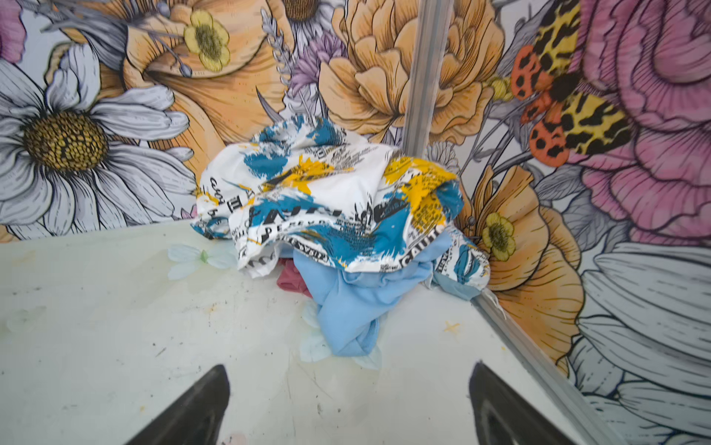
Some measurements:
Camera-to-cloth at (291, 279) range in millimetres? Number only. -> 297
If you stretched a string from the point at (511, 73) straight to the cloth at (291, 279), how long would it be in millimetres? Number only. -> 358
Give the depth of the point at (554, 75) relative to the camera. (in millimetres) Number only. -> 262
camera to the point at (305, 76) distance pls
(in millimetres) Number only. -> 411
